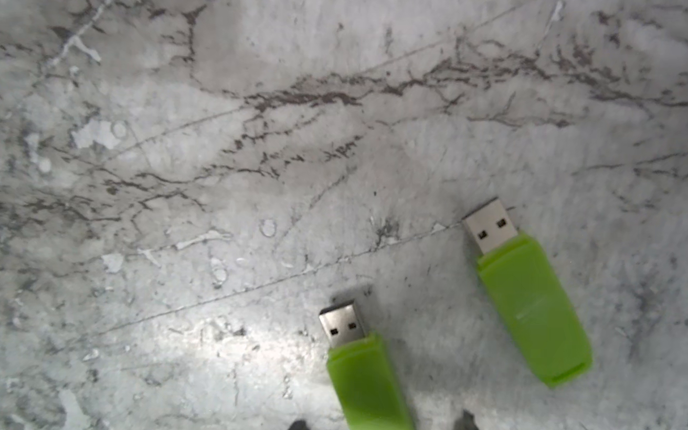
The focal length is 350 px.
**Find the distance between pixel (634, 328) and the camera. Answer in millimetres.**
Roughly 100 millimetres

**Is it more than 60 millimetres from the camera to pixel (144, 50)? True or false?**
True

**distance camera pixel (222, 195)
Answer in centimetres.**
Roughly 12.0 centimetres

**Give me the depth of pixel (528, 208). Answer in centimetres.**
Roughly 10.3 centimetres

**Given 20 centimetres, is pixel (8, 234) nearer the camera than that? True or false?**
True

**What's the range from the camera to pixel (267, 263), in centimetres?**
Roughly 12.0 centimetres

